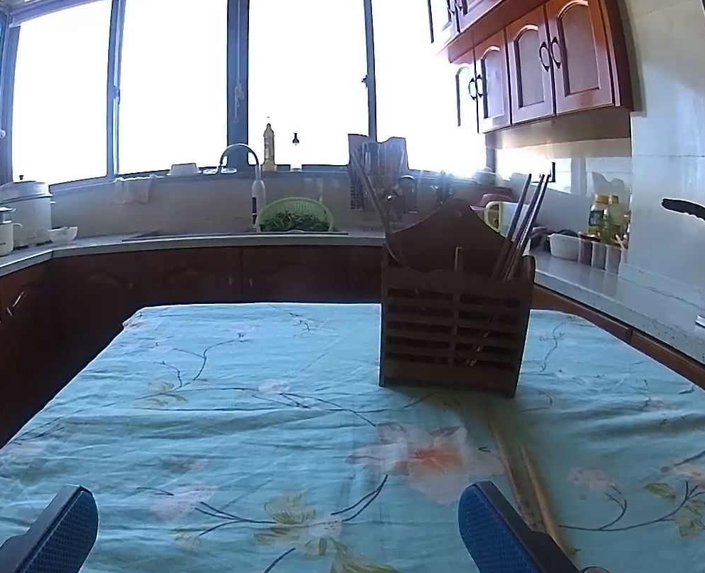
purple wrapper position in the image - No purple wrapper in view
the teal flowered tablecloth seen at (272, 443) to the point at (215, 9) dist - 2.327 m
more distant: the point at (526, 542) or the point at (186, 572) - The point at (186, 572)
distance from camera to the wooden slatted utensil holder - 0.451 m
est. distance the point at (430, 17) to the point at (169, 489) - 2.462 m
